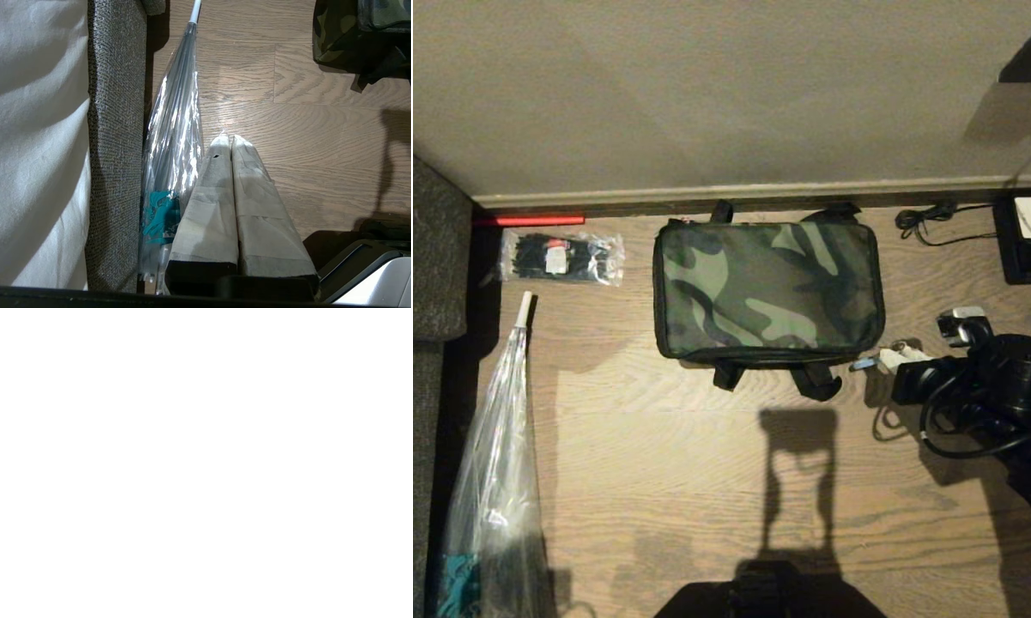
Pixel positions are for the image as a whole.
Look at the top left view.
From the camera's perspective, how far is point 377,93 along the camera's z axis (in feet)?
1.97

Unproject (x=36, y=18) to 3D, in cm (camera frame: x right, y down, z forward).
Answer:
(-11.5, -9.3, 18.8)

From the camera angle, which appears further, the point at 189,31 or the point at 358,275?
the point at 189,31

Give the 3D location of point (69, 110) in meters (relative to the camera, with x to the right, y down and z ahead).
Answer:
(-0.117, -0.037, 0.237)

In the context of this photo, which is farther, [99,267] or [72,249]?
[99,267]

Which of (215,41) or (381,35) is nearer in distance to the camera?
(381,35)

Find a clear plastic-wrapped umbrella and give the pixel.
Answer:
(174, 141)

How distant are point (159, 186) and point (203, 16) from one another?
1.264 ft

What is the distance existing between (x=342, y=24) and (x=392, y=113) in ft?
0.80

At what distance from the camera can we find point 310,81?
0.60 meters

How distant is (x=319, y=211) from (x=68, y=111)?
0.54m

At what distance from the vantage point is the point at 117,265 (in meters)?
0.36

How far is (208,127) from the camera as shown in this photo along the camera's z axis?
1.997 ft

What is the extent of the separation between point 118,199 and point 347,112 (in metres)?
0.51

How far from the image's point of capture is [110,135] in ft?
1.06

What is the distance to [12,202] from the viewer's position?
0.17 metres

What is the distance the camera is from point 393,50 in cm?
47.8

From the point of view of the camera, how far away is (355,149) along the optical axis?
23.53 inches
